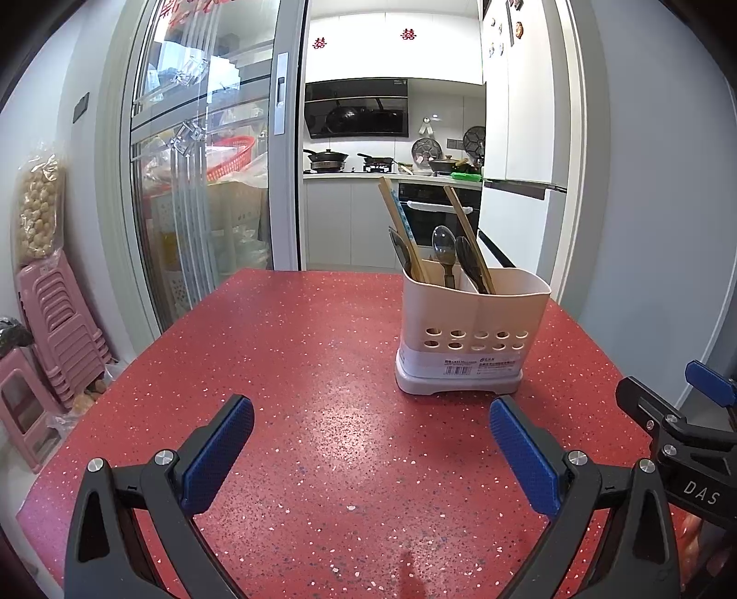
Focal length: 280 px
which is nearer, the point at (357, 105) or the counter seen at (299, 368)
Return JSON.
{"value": "counter seen at (299, 368)"}
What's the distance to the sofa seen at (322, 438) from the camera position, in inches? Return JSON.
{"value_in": null}
